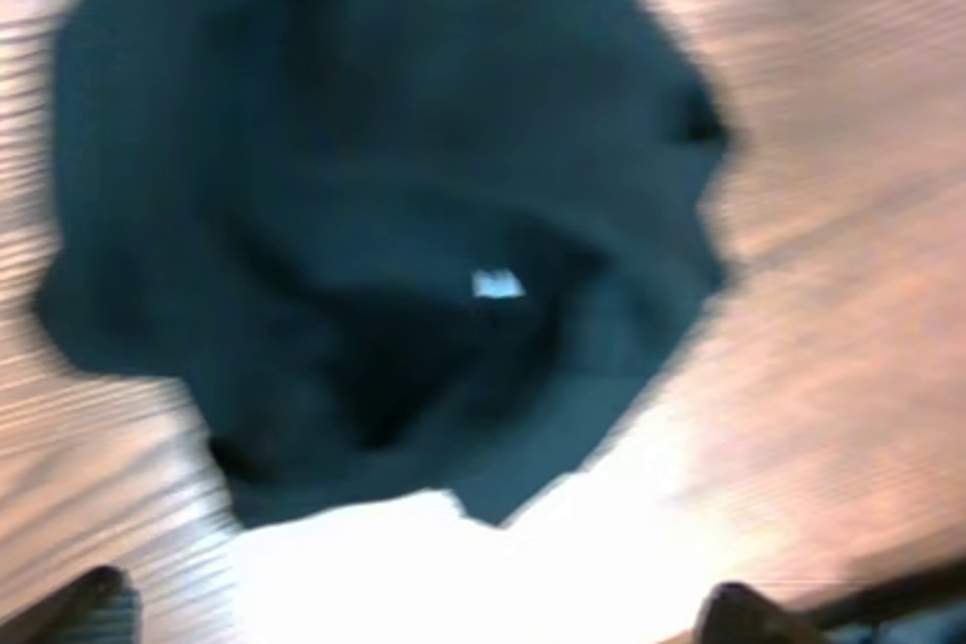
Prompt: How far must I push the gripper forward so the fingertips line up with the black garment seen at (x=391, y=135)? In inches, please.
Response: The remaining forward travel before the fingers are even with the black garment is 6.8 inches.

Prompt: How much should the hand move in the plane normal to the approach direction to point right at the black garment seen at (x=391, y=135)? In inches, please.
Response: To center the black garment seen at (x=391, y=135) on the tool axis, the gripper moves 0.4 inches to the left and 1.0 inches up.

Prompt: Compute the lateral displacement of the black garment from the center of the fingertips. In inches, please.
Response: The horizontal offset in the image from the tool tip to the black garment is 0.4 inches to the left.

